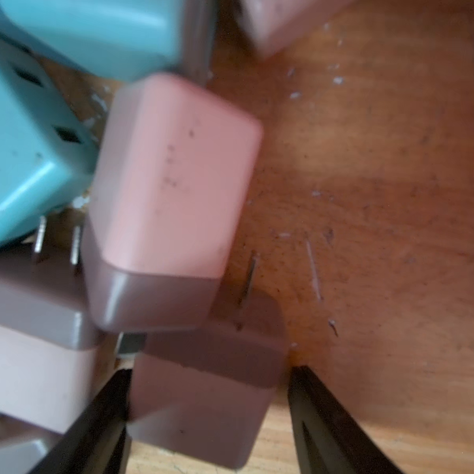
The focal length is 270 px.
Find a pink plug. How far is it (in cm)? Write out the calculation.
Location: (202, 394)
Edges: (143, 349), (276, 389)
Apparent size = sqrt((276 - 143)^2 + (389 - 349)^2) = 139 px
True size: about 3.8 cm
Distance from the camera = focal length * true size / apparent size = 270 * 3.8 / 139 = 7.4 cm
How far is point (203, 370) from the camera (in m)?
0.073
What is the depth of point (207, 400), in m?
0.074
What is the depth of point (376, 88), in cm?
7.8
